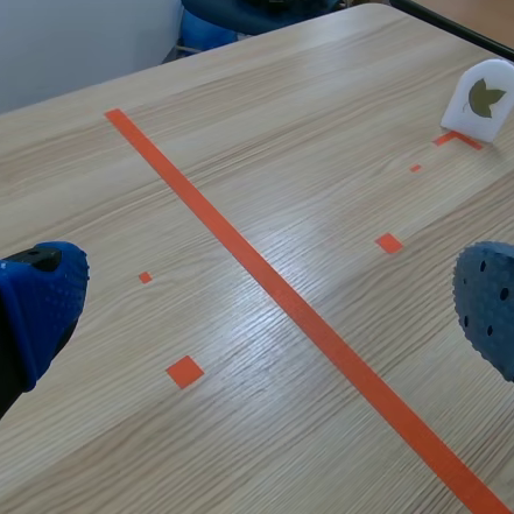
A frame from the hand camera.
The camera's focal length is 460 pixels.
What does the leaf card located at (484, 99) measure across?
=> Approximately 2.5in.
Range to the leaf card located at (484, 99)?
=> The camera is 19.6in from the leaf card located at (484, 99).
